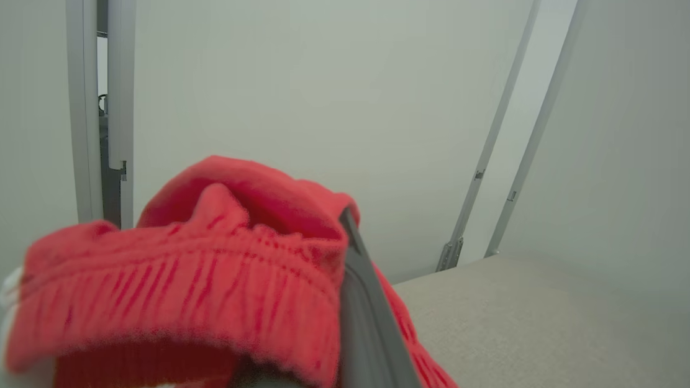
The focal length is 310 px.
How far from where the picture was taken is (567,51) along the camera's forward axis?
82.5cm

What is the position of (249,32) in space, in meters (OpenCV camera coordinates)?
(-0.155, -0.261, 0.474)

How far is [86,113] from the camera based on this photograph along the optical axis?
0.392m

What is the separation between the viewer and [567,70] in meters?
0.834

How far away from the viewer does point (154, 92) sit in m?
0.431

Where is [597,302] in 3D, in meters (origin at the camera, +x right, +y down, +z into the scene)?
(0.468, 0.201, 0.570)

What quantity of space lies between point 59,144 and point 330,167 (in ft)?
1.547

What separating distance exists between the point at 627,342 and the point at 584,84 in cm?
64.7

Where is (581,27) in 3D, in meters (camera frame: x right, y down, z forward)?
(0.619, -0.435, 0.791)

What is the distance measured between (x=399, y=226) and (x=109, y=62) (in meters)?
0.793

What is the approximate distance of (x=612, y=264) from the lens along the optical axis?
79.8cm

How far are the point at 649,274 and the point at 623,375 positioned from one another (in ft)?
1.601

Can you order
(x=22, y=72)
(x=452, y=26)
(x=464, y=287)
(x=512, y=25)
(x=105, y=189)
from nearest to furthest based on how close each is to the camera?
(x=22, y=72)
(x=105, y=189)
(x=464, y=287)
(x=452, y=26)
(x=512, y=25)

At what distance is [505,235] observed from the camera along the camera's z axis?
105.0 centimetres

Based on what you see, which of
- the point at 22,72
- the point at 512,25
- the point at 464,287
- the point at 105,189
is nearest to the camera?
the point at 22,72

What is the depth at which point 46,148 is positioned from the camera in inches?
14.81

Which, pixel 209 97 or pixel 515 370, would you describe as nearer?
pixel 515 370

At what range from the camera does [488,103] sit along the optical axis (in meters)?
0.956

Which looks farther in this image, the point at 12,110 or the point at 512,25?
the point at 512,25

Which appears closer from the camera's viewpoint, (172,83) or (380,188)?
(172,83)

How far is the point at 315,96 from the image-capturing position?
0.593 meters

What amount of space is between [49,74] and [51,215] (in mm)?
201

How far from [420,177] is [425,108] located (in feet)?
0.676
